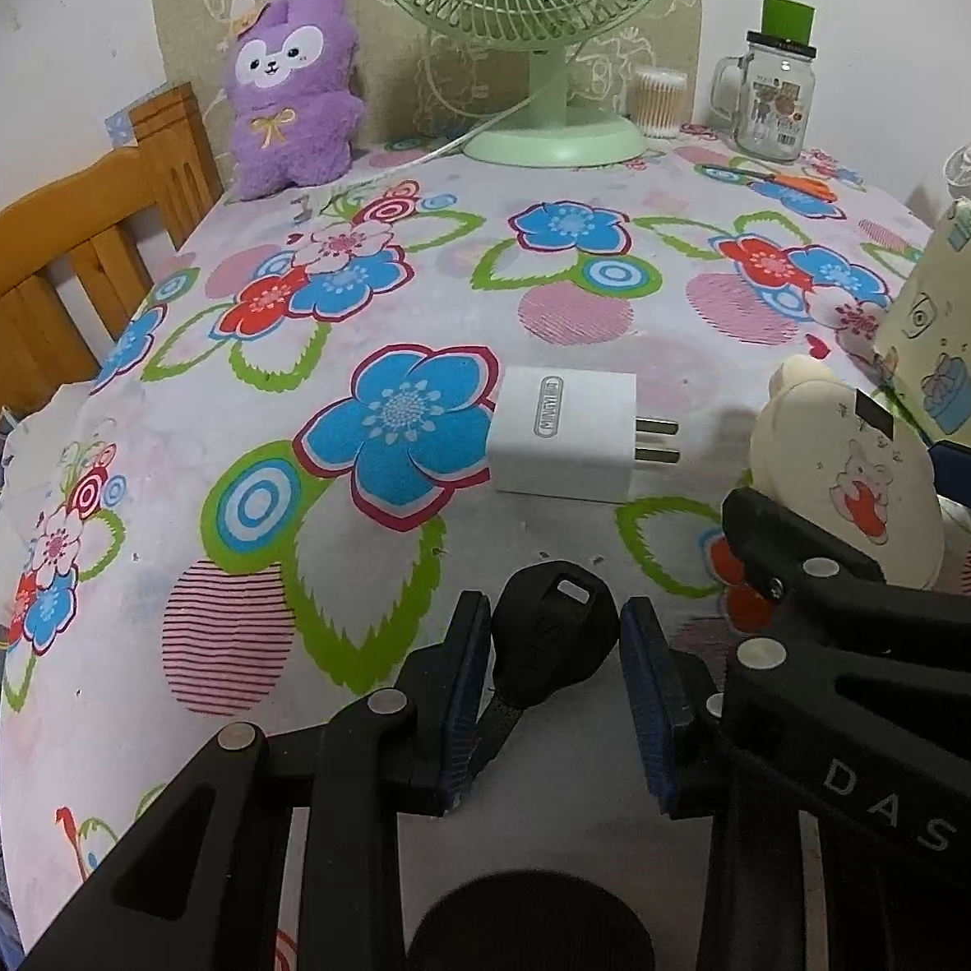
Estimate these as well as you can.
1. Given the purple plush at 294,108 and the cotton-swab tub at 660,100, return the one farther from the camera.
the cotton-swab tub
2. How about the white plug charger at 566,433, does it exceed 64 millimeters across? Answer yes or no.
no
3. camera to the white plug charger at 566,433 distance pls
153 millimeters
